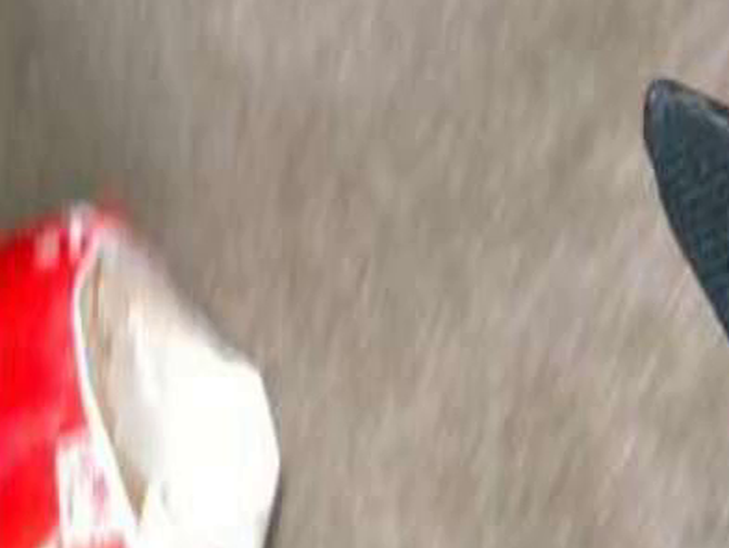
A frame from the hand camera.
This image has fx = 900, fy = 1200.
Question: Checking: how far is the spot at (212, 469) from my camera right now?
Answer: 314 mm

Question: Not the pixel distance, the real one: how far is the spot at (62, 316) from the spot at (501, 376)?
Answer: 160 mm

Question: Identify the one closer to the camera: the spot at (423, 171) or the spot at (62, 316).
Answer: the spot at (62, 316)

